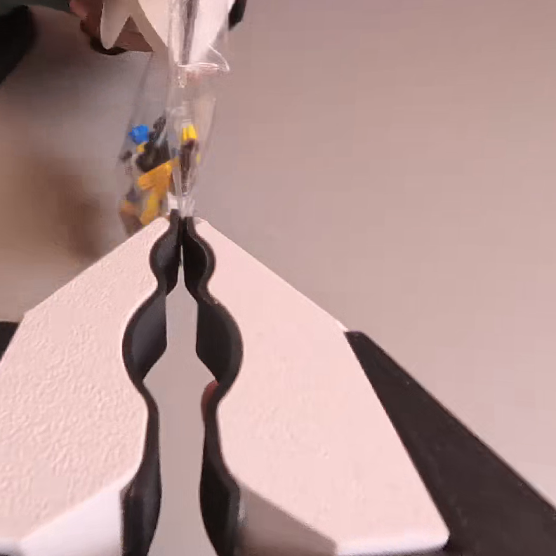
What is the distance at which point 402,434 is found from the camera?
0.264ft

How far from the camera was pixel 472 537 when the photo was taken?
69mm

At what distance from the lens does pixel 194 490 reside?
0.200 m

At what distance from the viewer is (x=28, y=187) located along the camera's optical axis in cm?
27.8

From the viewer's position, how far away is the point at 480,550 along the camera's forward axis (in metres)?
0.068

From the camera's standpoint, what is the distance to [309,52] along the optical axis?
1.131ft

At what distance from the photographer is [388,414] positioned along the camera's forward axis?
3.27 inches

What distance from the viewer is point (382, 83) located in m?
0.329

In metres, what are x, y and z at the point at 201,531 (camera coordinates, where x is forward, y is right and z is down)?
(0.192, -0.028, 0.087)

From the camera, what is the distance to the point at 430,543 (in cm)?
6.8
